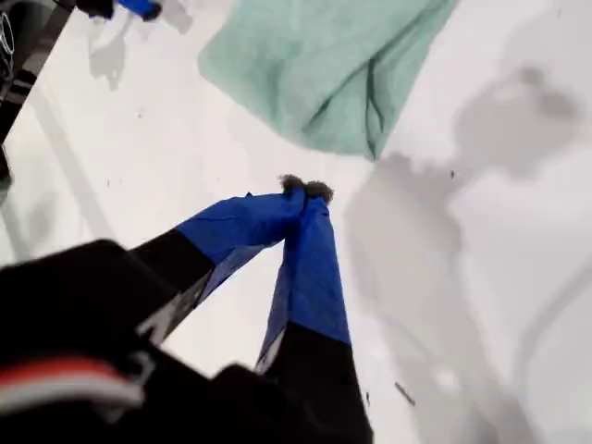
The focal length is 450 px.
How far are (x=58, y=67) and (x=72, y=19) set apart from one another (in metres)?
0.05

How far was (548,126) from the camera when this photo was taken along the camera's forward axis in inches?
9.59

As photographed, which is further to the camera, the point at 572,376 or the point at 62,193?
the point at 62,193

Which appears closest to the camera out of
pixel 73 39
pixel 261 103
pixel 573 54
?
pixel 573 54

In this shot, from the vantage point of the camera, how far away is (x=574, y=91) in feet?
0.78

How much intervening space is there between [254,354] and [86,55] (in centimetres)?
36.6

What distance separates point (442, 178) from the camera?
11.00 inches

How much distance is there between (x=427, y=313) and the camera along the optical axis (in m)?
0.28

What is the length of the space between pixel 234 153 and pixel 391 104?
140mm

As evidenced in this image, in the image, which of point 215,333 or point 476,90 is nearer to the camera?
point 476,90

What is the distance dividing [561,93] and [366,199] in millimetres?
125

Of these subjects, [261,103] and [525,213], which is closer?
[525,213]

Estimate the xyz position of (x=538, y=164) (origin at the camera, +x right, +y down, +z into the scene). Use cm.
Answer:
(13.3, -3.1, 24.7)

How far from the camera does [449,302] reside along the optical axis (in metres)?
0.28

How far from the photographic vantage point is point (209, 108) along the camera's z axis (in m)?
0.39

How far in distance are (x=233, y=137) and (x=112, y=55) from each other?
0.19 metres

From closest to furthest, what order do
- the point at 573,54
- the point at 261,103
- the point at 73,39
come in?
the point at 573,54 < the point at 261,103 < the point at 73,39

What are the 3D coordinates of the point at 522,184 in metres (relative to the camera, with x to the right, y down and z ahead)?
(0.126, -0.021, 0.252)

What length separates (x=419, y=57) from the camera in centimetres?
28.3

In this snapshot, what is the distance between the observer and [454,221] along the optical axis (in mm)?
275

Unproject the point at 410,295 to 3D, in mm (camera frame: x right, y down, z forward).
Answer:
(75, 47, 291)

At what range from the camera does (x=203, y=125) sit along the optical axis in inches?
15.55

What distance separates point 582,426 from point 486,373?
0.167ft
